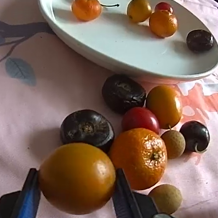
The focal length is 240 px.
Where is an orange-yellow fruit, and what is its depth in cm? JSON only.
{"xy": [77, 177], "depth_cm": 10.0}
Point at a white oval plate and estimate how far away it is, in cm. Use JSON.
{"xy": [114, 49], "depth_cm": 27.0}
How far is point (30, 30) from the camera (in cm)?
27.2
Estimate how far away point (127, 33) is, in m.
0.30
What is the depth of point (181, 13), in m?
0.34
